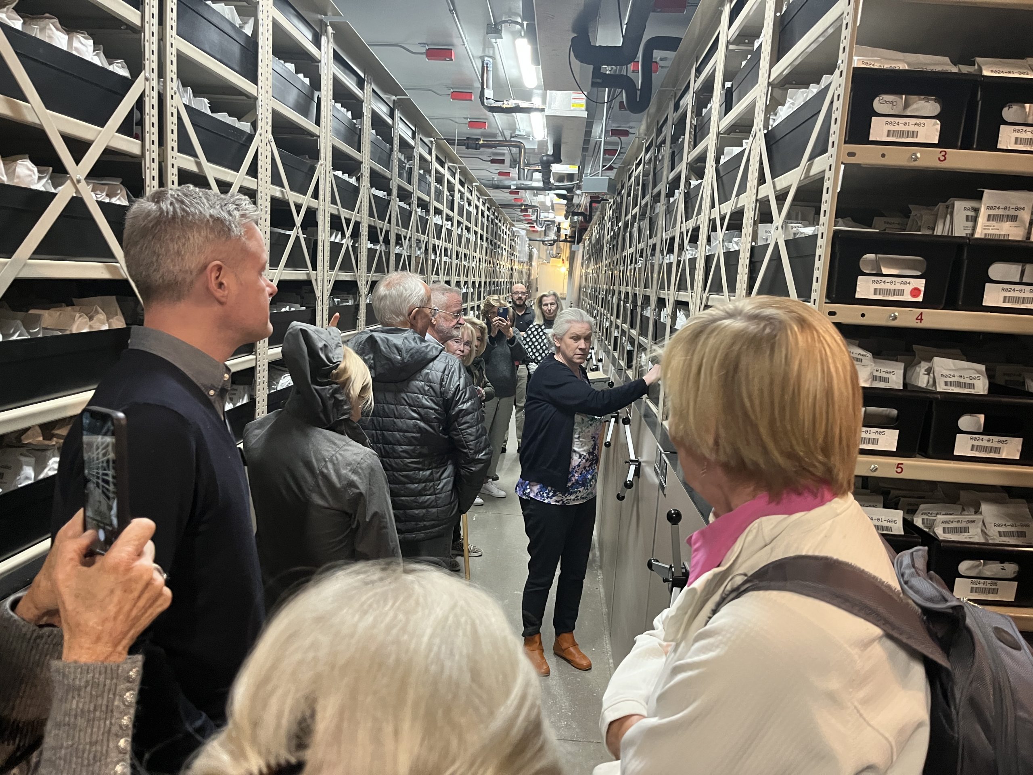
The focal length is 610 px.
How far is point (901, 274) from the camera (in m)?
1.462
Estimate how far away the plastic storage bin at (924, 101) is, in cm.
140.2
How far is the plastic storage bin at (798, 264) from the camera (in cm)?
166.1
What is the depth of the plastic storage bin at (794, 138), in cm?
167.9
